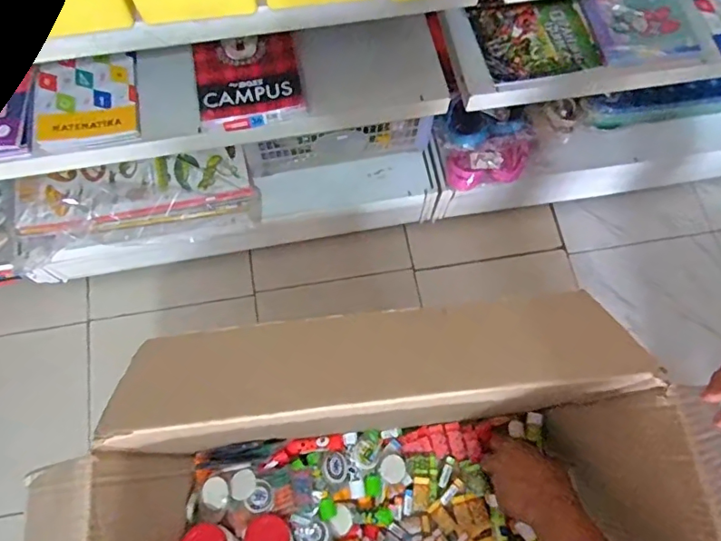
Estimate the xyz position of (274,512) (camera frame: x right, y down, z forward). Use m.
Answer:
(-0.105, 0.295, 0.629)

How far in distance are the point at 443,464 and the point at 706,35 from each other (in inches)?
36.58

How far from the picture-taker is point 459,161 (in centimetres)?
110.0

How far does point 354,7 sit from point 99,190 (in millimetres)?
688

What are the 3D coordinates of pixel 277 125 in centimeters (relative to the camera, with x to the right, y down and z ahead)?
(-14.7, -25.4, 90.6)

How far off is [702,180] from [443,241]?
71.3 cm

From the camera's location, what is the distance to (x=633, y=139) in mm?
1187

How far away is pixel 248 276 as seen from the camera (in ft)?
4.12

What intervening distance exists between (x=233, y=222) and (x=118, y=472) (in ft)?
2.31

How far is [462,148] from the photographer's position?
1058 millimetres

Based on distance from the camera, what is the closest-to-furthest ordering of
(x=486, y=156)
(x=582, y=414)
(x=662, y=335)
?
1. (x=582, y=414)
2. (x=486, y=156)
3. (x=662, y=335)

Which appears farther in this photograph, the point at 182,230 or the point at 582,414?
the point at 182,230

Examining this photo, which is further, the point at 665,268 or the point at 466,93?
the point at 665,268

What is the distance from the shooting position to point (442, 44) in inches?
38.11

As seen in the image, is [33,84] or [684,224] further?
[684,224]

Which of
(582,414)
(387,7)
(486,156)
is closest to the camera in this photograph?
(582,414)

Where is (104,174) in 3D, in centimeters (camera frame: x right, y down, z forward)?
(-54.1, -20.2, 108.8)

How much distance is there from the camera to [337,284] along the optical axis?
1295 millimetres

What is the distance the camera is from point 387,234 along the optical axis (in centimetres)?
130.0

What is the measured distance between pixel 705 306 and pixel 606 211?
0.34m

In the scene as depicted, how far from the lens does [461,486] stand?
2.284 feet

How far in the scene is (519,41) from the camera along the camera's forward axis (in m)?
0.96

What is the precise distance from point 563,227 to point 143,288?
106.6 centimetres
